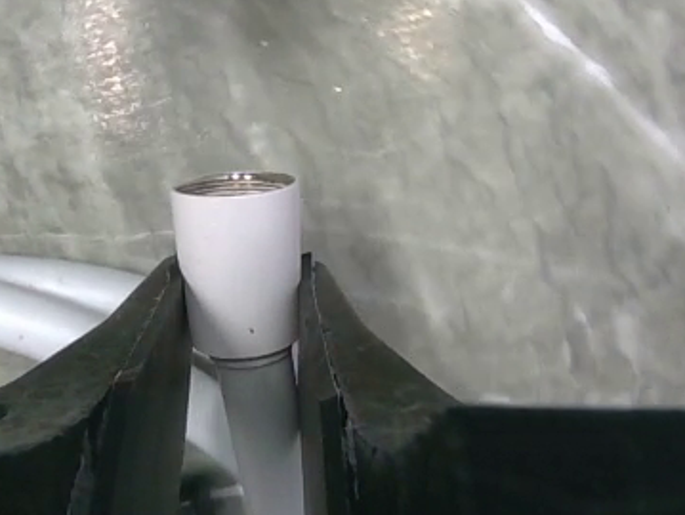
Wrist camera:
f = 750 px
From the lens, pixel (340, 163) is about 18 cm away.
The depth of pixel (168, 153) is 18 cm.
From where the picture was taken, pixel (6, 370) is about 19 cm away.
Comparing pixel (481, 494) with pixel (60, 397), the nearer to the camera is pixel (481, 494).
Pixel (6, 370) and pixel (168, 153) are 7 cm apart.
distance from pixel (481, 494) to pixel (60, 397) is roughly 6 cm
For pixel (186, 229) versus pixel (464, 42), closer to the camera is pixel (186, 229).
